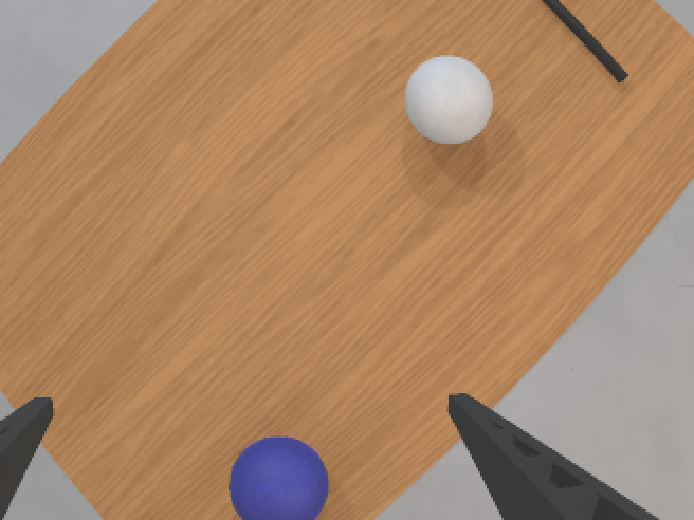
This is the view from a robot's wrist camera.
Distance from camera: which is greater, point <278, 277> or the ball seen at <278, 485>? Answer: I'd go with point <278, 277>.
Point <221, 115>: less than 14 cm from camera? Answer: no
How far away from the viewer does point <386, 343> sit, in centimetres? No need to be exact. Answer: Estimated at 28 cm.
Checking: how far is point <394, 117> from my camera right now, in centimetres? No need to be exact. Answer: The depth is 29 cm.
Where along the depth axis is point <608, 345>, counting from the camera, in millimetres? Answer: That's 276 mm.
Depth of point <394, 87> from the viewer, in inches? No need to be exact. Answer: About 12 in.
